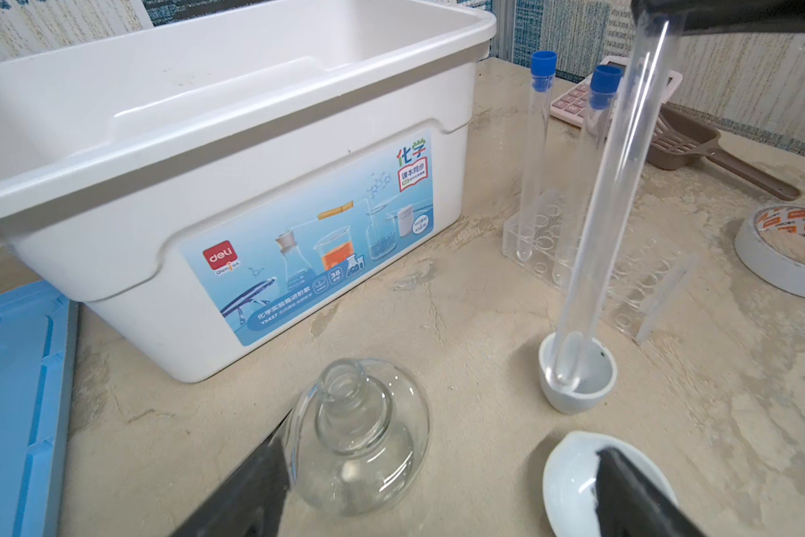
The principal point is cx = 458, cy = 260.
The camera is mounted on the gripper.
Report x, y, z in inches for the test tube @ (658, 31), relative to the camera, with axes x right, y down, z forward.
[2.9, -2.7, 5.0]

Determine the vector, in inches, from the camera's origin to the small white cup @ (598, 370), with components along x right, y down, z forward.
[4.0, 2.8, 9.4]

